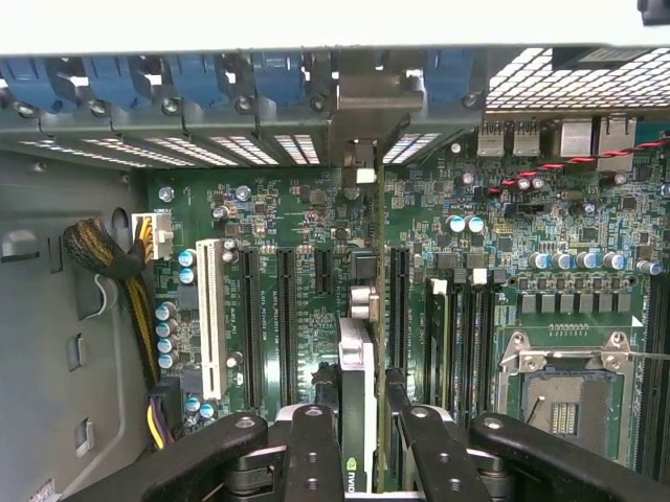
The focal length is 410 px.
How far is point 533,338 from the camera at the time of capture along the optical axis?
22.9 cm

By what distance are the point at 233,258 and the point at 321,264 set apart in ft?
0.154

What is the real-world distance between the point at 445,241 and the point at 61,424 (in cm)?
19.5

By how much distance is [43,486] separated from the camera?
0.500ft

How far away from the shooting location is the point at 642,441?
9.22 inches

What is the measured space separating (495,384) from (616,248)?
3.93 inches

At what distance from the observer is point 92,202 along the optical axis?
18.4 cm

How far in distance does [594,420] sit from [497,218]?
5.12 inches

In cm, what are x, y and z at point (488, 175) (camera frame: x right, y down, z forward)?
(8.2, -4.3, 21.9)

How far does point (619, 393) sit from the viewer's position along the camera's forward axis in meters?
0.232

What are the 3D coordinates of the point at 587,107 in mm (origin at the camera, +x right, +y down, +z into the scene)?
(110, -65, 177)

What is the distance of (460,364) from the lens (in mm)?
230

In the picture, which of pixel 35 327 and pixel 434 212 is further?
pixel 434 212

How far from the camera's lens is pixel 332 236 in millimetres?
224

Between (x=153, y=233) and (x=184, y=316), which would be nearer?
(x=153, y=233)

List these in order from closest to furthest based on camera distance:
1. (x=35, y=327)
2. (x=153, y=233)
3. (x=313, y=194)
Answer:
(x=35, y=327)
(x=153, y=233)
(x=313, y=194)

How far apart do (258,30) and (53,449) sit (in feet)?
0.567

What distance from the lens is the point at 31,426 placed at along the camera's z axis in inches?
5.78

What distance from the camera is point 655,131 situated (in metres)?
0.207

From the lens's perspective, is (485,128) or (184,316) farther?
(184,316)

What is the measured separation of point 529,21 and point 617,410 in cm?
24.4

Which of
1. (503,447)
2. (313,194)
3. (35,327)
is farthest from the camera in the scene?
(313,194)

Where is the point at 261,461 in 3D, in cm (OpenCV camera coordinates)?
(-1.7, 4.7, 9.4)
